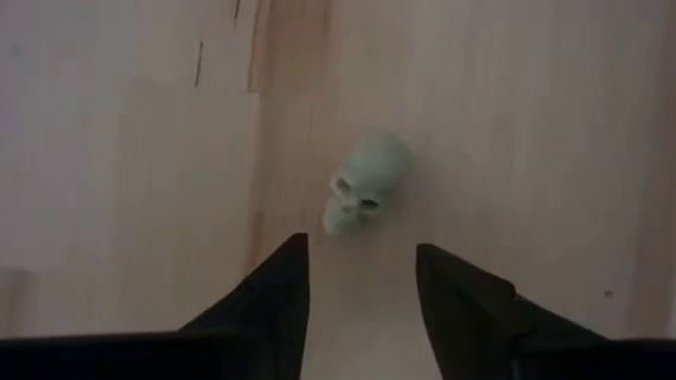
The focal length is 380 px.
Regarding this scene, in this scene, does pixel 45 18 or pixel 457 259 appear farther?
pixel 45 18

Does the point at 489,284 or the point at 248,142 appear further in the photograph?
the point at 248,142

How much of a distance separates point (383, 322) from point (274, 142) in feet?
0.222

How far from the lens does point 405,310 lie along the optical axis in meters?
0.122

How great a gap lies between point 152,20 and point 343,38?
62mm

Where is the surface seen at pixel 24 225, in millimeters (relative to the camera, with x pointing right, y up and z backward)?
(-102, -12, -124)

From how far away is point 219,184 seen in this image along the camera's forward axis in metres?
0.123

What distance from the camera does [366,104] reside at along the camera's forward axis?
12.2 centimetres

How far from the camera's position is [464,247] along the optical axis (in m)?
0.121

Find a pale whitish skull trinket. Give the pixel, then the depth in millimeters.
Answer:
(365, 197), 120 millimeters

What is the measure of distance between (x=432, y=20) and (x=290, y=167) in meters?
0.065

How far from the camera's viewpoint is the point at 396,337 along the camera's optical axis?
0.400ft

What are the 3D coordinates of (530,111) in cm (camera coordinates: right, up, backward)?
(6.2, 2.5, -12.1)

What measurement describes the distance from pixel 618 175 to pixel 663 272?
0.114ft

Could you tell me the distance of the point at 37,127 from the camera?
0.124m

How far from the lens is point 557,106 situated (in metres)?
0.120

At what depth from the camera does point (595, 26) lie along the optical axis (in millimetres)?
120
